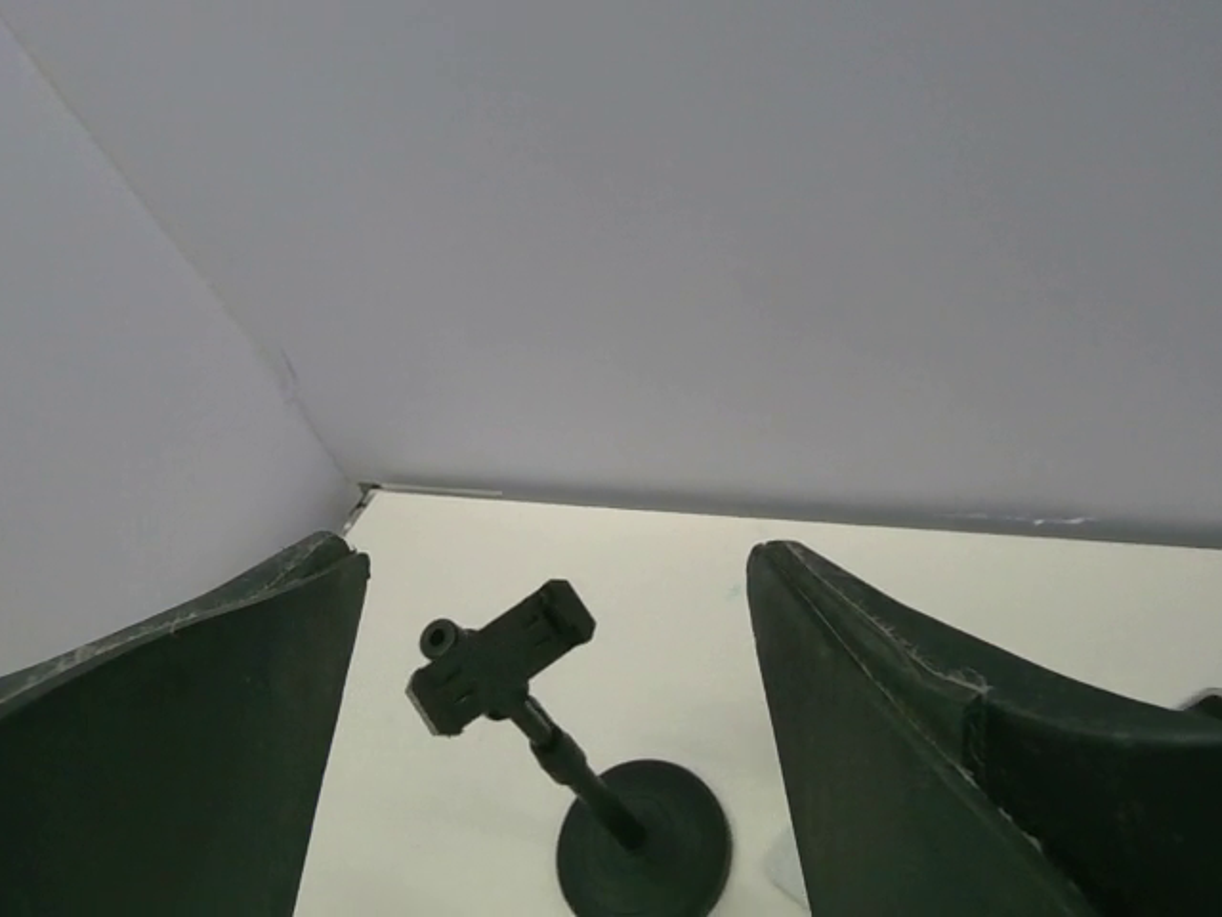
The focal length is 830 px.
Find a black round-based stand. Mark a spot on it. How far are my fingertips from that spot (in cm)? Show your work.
Where the fingertips would meet: at (552, 556), depth ≈ 14.9 cm
Black round-based stand: at (659, 879), depth ≈ 48.4 cm
Ahead = object depth - fingertip depth = 48.4 - 14.9 = 33.5 cm
Right of the fingertips ≈ 5.8 cm
Down from the fingertips ≈ 23.3 cm
Total distance = √(ahead² + right² + down²) = √(33.5² + 5.8² + 23.3²) = 41.2 cm
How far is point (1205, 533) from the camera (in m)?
0.537
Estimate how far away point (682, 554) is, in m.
0.687
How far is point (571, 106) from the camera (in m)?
0.507
